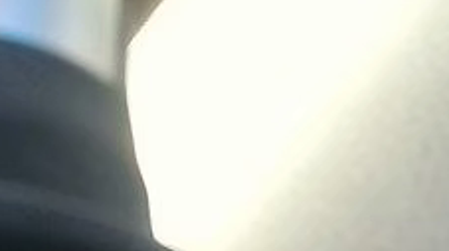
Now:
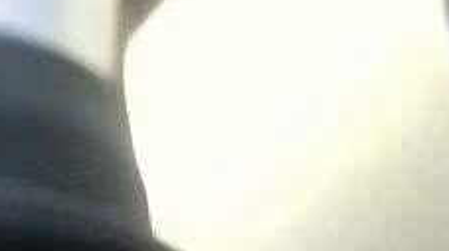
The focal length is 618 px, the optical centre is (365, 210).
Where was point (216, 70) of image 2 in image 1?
[150, 135]
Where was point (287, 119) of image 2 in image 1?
[206, 163]
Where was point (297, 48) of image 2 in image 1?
[211, 107]
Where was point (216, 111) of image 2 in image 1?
[151, 167]
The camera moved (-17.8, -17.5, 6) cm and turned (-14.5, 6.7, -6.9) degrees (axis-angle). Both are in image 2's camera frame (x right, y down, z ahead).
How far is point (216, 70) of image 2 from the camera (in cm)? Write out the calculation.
In image 1: (150, 135)
Lens distortion: small
Corrected for the turn = (150, 135) rotated by (14.5, -6.7, 6.9) degrees = (67, -75)
Shift in x = 67 − 216 = -149 px
Pixels from centre = 67 − 365 = -298 px
Depth = (focal length × move right − pixels from centre × move ahead) / shift = (618 × (-17.8) − (-298) × 6) / (-149) = (-11000.4 − (-1788)) / (-149) = -9212.4 / (-149) = 61.8 cm
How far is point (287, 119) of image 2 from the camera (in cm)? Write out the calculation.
In image 1: (206, 163)
Lens distortion: small
Corrected for the turn = (206, 163) rotated by (14.5, -6.7, 6.9) degrees = (132, -32)
Shift in x = 132 − 287 = -155 px
Pixels from centre = 132 − 365 = -233 px
Depth = (focal length × move right − pixels from centre × move ahead) / shift = (618 × (-17.8) − (-233) × 6) / (-155) = (-11000.4 − (-1398)) / (-155) = -9602.4 / (-155) = 62.0 cm
